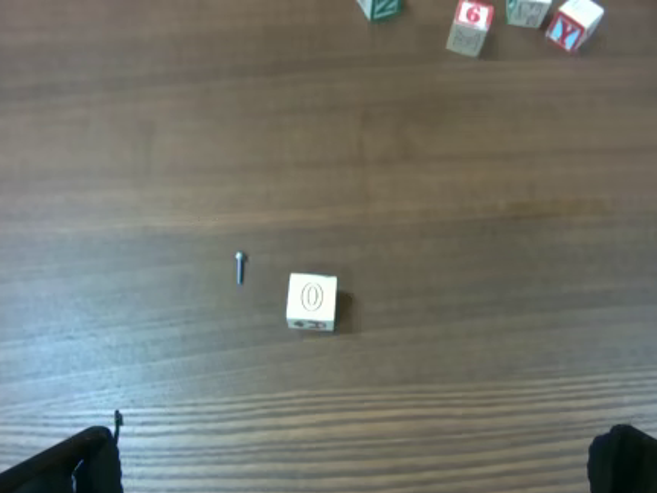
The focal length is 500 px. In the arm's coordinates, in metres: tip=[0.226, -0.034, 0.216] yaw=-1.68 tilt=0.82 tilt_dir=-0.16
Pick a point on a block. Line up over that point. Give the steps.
Block: at (311, 296)
Where the gripper would land: (338, 461)
Gap right in the image ~ -0.021 m
Gap up in the image ~ 0.098 m
Image right, in the arm's axes = (cos(yaw), sin(yaw)) = (cos(-1.68), sin(-1.68)) = (-0.109, -0.994)
Image up, in the arm's axes = (-sin(yaw), cos(yaw)) = (0.994, -0.109)
Move = gap right * image right + gap up * image up = -0.021 * (-0.109, -0.994) + 0.098 * (0.994, -0.109) = (0.100, 0.010) m
New position = tip + move = (0.226, -0.034) + (0.100, 0.010) = (0.326, -0.024) m
Distance to move = sqrt(0.100**2 + 0.010**2) = 0.100 m
Lined up before the move (within 0.02 m)? 0.100 >= 0.02, so no
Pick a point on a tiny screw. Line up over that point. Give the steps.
Tiny screw: at (240, 254)
Where the gripper would land: (338, 461)
Gap right in the image ~ -0.074 m
Gap up in the image ~ 0.136 m
Image right, in the arm's axes = (cos(yaw), sin(yaw)) = (cos(-1.68), sin(-1.68)) = (-0.109, -0.994)
Image up, in the arm's axes = (-sin(yaw), cos(yaw)) = (0.994, -0.109)
Move = gap right * image right + gap up * image up = -0.074 * (-0.109, -0.994) + 0.136 * (0.994, -0.109) = (0.143, 0.059) m
New position = tip + move = (0.226, -0.034) + (0.143, 0.059) = (0.369, 0.025) m
Distance to move = sqrt(0.143**2 + 0.059**2) = 0.155 m
Lined up before the move (within 0.02 m)? 0.155 >= 0.02, so no
